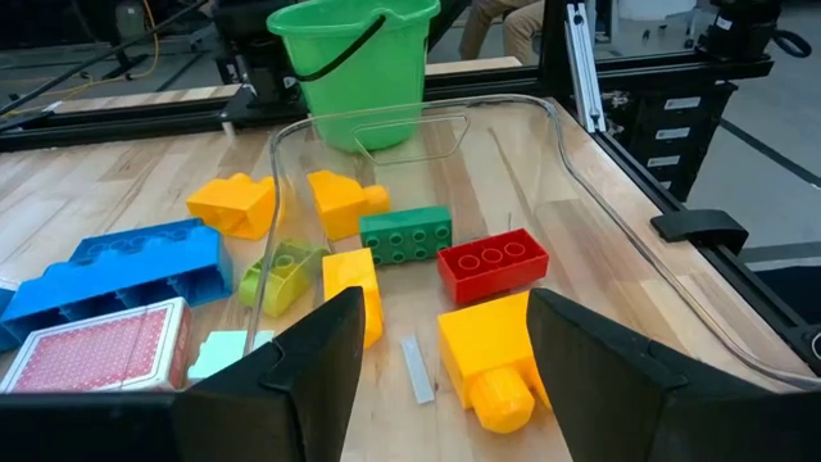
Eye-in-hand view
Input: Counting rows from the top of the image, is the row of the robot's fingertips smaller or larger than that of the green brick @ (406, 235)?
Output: Larger
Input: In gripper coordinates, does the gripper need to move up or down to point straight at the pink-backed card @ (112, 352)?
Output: down
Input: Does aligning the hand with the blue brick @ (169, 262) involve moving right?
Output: No
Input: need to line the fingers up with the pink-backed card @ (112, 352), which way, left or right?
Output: left
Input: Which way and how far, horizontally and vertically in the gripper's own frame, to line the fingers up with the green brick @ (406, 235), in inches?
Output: 0.6 left, then 1.7 down
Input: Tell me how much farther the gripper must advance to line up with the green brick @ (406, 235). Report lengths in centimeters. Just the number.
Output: 17.2
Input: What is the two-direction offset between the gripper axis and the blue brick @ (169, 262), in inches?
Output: 6.9 left, then 2.3 down
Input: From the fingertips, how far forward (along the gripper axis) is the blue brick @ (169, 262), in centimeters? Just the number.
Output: 16.1
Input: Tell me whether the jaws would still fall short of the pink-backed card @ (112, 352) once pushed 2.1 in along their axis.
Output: Yes
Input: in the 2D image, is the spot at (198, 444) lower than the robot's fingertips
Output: Yes
